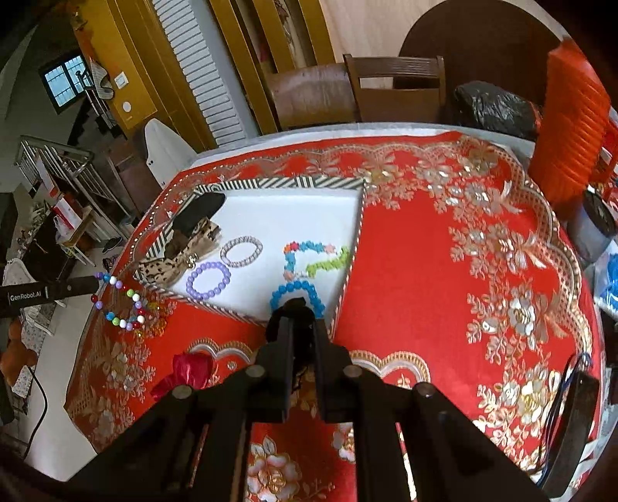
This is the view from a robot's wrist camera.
- Give the 3D distance separating the point at (x=403, y=325) and the point at (x=279, y=394). Give it in cm. Leave out the unit.
= 19.2
- the depth at the point at (x=142, y=220) (cm)? Leave out the unit.
= 51.0
- What is the depth value of the point at (x=326, y=387) (cm)? Leave out the unit.
= 7.3
- What distance is the point at (x=291, y=180) from the camera at (cm)? Leave out the unit.
= 36.0
- What's the length of the vector from the point at (x=326, y=387) to the point at (x=291, y=180) (cm)? Leave out the unit.
= 33.7
- Of the two, the point at (x=223, y=115) and the point at (x=132, y=350), which one is farther back?
= point at (x=223, y=115)
- Using depth, how far is the point at (x=142, y=220) from the point at (x=132, y=350) (cm)? Leave out the unit.
= 36.6
